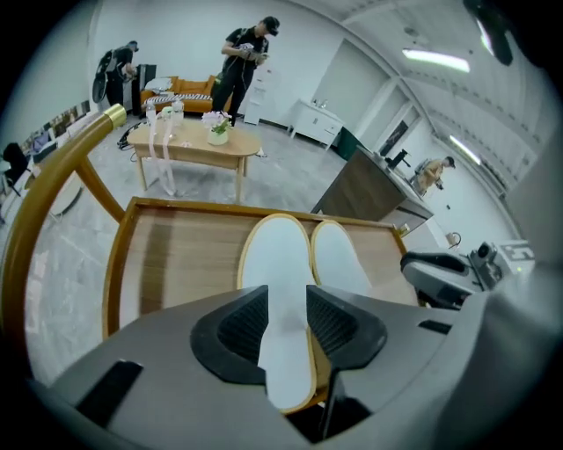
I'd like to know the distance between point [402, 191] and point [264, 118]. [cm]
305.1 cm.
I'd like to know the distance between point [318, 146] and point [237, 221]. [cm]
326.6 cm.
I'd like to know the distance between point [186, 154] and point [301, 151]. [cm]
199.7 cm.
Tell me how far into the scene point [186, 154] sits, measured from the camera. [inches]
24.7 in.
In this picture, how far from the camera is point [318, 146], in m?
2.798 m.
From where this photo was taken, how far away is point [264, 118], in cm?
242.1 cm.
